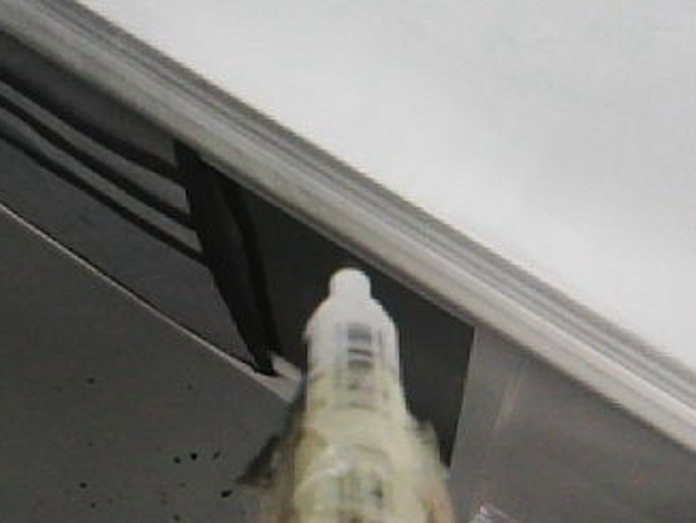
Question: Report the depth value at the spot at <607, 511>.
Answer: 19.2 in

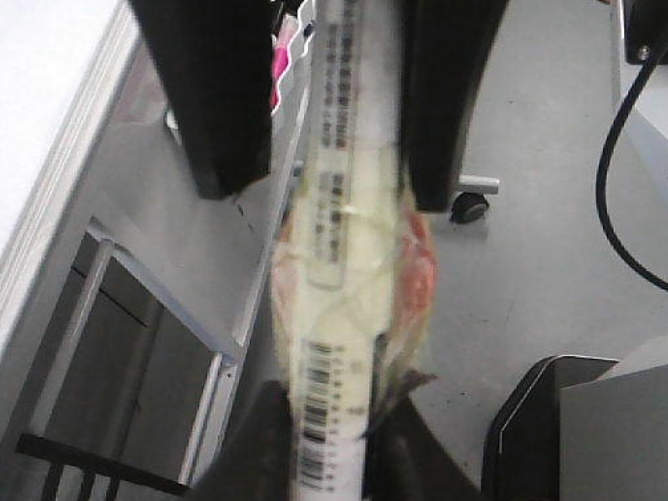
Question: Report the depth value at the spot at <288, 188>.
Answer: 33.6 in

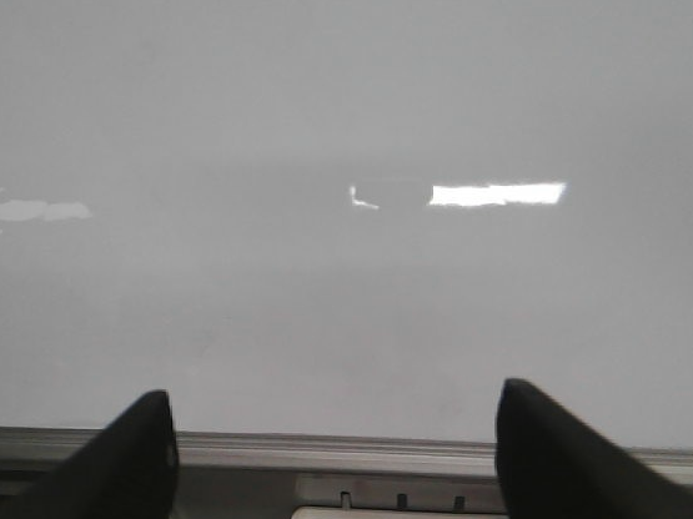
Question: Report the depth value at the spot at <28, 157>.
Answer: 12.5 in

